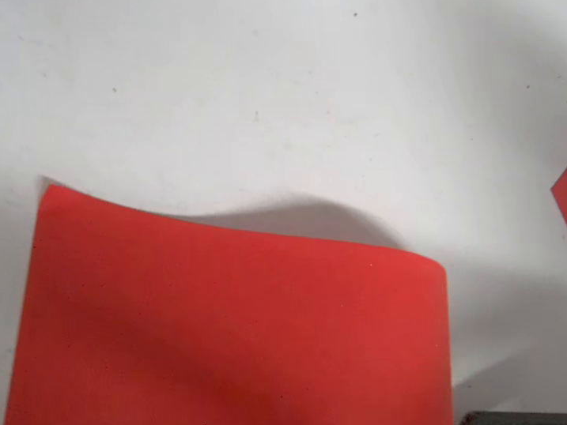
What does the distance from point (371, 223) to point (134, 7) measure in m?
0.083

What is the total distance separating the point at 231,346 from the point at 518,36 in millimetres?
178

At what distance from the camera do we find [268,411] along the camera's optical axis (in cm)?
11.6

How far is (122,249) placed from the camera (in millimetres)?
109

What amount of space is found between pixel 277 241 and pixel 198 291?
0.082 ft

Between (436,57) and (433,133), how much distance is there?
26mm

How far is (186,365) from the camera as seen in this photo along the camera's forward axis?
11.0cm

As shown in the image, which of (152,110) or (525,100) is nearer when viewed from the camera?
(152,110)

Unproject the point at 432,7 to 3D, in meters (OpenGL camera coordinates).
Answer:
(0.048, 0.062, -0.202)

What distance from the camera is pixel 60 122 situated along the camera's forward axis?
0.357 feet

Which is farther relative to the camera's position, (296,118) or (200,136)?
(296,118)

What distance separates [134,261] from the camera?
10.9 centimetres

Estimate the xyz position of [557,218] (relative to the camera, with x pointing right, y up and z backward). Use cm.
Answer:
(10.3, -0.4, -22.6)

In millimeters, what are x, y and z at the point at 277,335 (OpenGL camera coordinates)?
(-2, -27, -123)

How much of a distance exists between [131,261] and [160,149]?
26 millimetres

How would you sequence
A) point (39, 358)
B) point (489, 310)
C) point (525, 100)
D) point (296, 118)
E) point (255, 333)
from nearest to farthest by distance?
point (39, 358) → point (255, 333) → point (296, 118) → point (489, 310) → point (525, 100)

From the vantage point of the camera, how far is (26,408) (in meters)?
0.091

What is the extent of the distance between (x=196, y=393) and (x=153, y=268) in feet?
0.089

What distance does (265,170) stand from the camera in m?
0.140

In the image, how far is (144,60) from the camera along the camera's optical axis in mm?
125

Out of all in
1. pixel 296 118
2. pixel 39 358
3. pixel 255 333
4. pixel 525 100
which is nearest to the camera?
pixel 39 358

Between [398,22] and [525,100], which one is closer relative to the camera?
[398,22]

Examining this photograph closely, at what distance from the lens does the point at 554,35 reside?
0.255 metres
